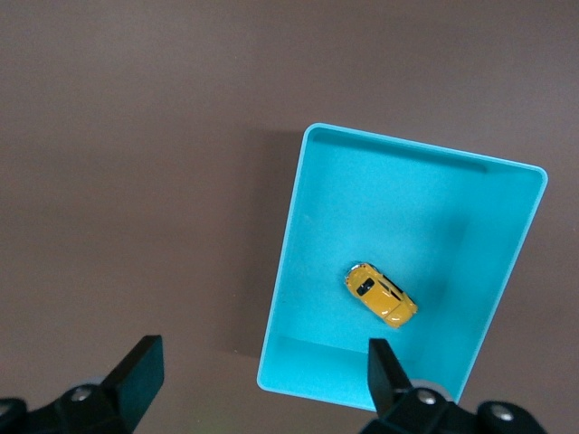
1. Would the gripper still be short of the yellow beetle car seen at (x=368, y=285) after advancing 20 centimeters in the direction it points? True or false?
true
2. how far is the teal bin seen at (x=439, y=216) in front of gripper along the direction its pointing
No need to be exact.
30 centimeters
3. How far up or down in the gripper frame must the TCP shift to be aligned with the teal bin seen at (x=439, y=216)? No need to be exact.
3 centimeters up
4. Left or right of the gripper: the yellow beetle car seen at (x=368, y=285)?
right
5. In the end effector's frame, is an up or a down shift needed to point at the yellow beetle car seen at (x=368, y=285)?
down
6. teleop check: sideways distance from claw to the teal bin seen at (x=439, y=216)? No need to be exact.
21 centimeters right
